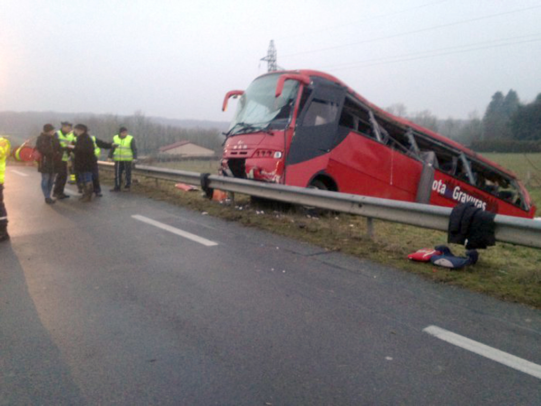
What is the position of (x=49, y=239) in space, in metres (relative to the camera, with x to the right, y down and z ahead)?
(-3.29, 0.55, 6.59)

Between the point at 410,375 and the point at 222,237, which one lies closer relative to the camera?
the point at 410,375

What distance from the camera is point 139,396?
2.67m

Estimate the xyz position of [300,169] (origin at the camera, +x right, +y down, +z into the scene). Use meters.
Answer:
(0.59, -0.66, 8.76)

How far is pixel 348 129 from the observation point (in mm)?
9461

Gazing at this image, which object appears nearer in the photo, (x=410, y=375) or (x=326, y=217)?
(x=410, y=375)

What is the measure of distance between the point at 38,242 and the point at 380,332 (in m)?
5.14

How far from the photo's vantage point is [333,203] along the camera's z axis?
740 centimetres

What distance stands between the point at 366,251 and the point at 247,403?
12.2ft

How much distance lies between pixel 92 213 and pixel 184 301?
211 inches

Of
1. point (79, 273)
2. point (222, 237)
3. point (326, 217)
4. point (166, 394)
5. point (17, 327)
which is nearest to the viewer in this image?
point (166, 394)

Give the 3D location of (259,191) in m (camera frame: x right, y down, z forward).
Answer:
(-0.22, -0.22, 8.54)

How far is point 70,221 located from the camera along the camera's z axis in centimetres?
793

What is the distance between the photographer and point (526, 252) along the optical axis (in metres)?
7.78

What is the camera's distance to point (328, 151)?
915 cm

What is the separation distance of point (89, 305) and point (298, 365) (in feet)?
7.01

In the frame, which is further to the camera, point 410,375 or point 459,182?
point 459,182

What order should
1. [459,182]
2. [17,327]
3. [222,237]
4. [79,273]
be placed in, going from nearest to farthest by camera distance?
[17,327]
[79,273]
[222,237]
[459,182]

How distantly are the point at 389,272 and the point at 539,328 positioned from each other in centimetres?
173

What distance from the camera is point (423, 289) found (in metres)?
4.59

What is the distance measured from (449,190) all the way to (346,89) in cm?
352

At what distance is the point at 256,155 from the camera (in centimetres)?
878

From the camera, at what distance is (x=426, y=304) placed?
13.7 feet
